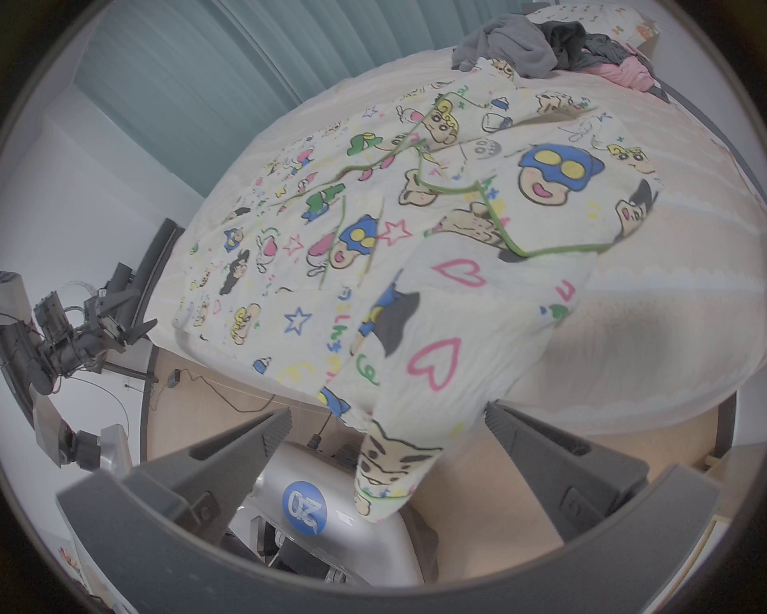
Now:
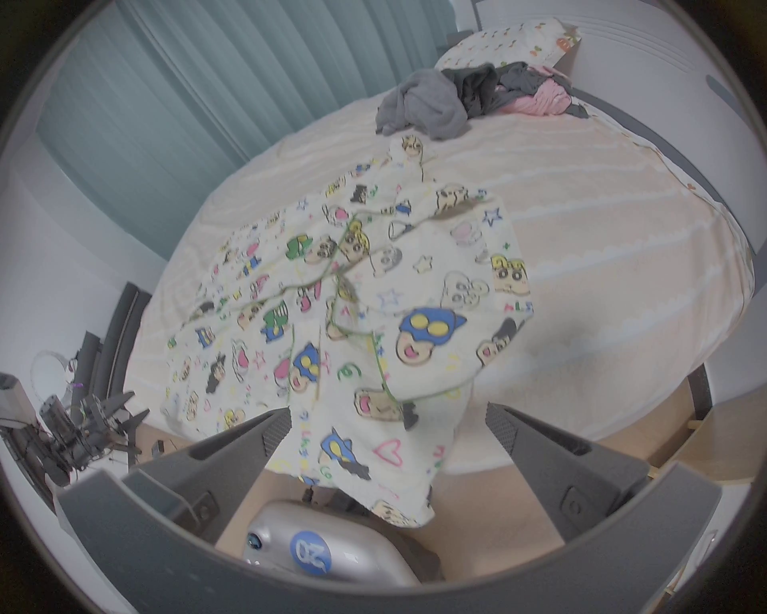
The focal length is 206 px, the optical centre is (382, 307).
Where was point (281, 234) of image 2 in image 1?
[342, 135]
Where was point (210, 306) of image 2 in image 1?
[246, 210]
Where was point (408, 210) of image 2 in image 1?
[505, 106]
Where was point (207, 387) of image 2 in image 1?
[222, 288]
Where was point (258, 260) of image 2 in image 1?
[311, 160]
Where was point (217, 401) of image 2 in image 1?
[230, 301]
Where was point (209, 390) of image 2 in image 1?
[224, 291]
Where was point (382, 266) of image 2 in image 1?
[475, 155]
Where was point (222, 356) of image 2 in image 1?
[244, 252]
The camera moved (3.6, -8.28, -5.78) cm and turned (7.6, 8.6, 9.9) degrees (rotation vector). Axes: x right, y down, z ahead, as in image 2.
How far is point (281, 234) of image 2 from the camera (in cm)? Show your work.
In image 1: (342, 135)
Lens distortion: too large to triangulate
Estimated depth ≈ 33.2 cm
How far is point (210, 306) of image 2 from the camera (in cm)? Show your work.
In image 1: (246, 210)
Lens distortion: too large to triangulate
Estimated depth ≈ 33.2 cm
